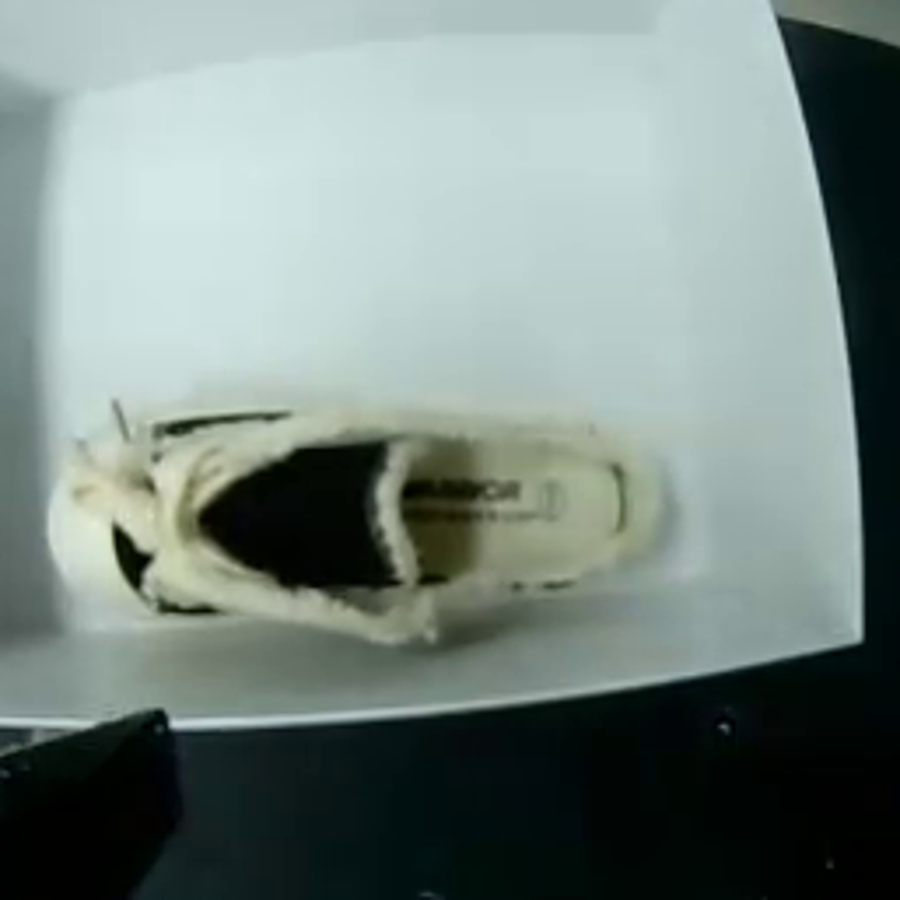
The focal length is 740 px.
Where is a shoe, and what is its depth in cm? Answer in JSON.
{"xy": [351, 520], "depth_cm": 27.8}
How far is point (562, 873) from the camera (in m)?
0.345
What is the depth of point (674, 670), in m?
0.210
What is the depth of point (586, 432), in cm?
30.9
